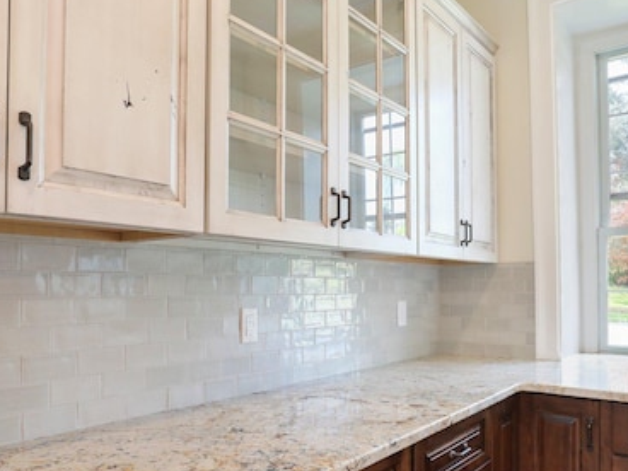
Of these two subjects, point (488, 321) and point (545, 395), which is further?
point (488, 321)

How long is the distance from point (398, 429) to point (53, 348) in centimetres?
84

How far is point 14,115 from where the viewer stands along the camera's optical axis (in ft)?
3.01

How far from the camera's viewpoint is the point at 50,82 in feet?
3.18

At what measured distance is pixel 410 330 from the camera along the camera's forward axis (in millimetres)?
2509

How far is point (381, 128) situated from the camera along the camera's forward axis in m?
1.83

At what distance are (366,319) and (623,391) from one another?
963mm

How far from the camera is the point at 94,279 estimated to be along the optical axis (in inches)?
52.4

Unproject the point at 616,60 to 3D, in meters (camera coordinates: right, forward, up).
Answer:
(1.52, 2.75, 0.87)

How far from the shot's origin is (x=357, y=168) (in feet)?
5.60

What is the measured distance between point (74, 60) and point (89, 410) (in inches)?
31.5

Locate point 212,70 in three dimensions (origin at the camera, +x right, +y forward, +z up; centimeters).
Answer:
(-23, 125, 37)

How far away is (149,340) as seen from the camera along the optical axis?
1.43m

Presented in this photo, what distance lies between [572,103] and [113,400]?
100 inches

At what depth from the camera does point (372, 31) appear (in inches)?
72.2

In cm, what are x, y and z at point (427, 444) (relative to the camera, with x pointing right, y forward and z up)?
(30, 136, -55)

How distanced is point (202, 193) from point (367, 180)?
2.26 ft

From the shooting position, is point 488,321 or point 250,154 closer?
point 250,154

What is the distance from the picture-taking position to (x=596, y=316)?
2.62m

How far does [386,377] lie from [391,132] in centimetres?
89

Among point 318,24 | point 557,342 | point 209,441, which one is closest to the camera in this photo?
point 209,441

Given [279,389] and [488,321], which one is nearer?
[279,389]

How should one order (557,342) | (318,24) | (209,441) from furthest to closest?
(557,342)
(318,24)
(209,441)
